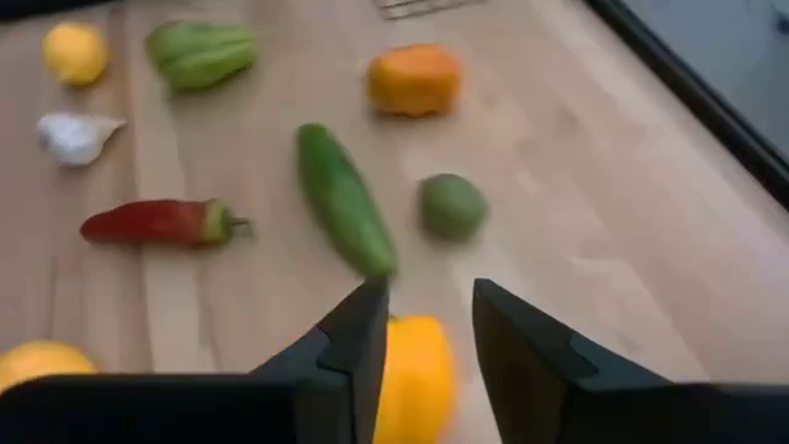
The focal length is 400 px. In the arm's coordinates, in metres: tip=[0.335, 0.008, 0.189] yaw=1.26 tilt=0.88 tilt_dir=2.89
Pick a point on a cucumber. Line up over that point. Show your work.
Cucumber: at (338, 196)
Where the gripper would land: (432, 374)
Gap right in the picture ≈ -0.068 m
Gap up in the picture ≈ 0.136 m
Picture right, in the arm's axes = (cos(yaw), sin(yaw)) = (cos(1.26), sin(1.26)) = (0.306, 0.952)
Picture up, in the arm's axes = (-sin(yaw), cos(yaw)) = (-0.952, 0.306)
Move = gap right × picture right + gap up × picture up = -0.068 × (0.306, 0.952) + 0.136 × (-0.952, 0.306) = (-0.150, -0.023) m
Target = tip + move = (0.335, 0.008) + (-0.150, -0.023) = (0.185, -0.015) m
Length of the move = √((-0.150)² + (-0.023)²) = 0.152 m
Lined up before the move (within 0.02 m)? 0.152 ≥ 0.02, so no
